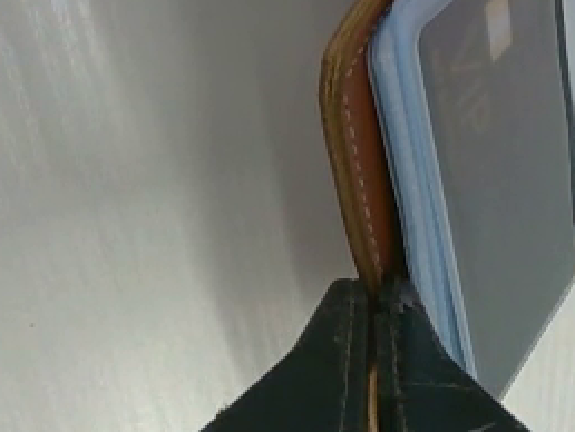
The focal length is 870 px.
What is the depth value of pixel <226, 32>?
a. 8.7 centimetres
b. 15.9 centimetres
b
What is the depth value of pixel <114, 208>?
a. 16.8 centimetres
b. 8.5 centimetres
a
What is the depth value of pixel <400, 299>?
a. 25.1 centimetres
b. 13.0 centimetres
b
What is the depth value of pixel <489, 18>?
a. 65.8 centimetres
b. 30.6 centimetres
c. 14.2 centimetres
c
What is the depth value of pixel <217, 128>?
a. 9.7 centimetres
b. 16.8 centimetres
b
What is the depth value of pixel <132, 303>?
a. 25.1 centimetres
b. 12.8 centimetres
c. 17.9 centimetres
c
